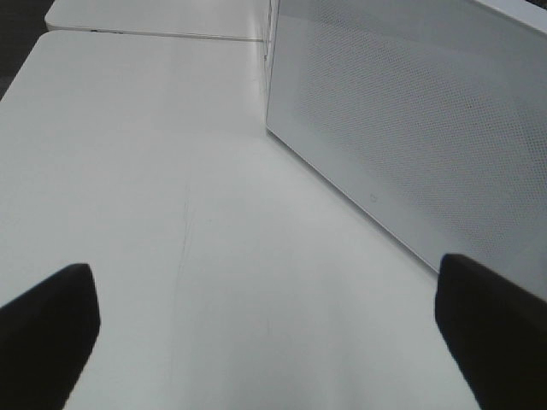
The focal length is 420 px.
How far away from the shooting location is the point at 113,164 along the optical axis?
0.489m

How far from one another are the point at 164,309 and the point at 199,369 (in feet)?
0.204

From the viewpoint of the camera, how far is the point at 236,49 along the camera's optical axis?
675mm

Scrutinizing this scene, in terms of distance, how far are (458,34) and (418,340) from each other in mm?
250

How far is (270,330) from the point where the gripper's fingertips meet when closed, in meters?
0.263

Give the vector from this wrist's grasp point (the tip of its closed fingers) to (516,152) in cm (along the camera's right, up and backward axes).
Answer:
(17.3, 5.6, -17.9)

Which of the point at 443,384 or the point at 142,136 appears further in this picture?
the point at 142,136

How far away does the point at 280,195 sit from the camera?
1.547 feet

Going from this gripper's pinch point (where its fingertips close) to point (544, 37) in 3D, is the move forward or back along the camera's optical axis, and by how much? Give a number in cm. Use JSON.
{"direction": "forward", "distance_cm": 13.5}

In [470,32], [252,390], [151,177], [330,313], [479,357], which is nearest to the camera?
[479,357]

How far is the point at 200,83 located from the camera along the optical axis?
1.989 feet

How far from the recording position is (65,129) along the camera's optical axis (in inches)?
20.65

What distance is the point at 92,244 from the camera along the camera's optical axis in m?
0.414

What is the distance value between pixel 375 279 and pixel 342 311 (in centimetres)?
4.9

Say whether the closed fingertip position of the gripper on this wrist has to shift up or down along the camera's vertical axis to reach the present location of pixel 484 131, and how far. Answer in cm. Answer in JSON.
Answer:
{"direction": "up", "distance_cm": 7.2}

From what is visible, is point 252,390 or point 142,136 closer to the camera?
point 252,390

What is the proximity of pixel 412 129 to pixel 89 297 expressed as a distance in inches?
12.21

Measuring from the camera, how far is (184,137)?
1.726 ft

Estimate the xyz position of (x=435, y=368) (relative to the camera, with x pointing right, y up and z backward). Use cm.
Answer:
(13.6, -15.1, -35.3)

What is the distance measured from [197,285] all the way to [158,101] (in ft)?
0.949

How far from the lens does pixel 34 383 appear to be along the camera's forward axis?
91mm

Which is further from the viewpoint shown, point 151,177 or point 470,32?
point 151,177

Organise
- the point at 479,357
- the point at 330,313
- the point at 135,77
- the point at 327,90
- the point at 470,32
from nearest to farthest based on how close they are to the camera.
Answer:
the point at 479,357
the point at 470,32
the point at 330,313
the point at 327,90
the point at 135,77

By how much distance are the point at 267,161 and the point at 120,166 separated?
0.171 m

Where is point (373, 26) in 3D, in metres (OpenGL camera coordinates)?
(0.083, 0.131, -0.350)

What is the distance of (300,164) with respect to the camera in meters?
0.507

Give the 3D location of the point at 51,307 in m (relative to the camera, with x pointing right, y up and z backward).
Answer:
(-0.050, -0.028, -0.097)
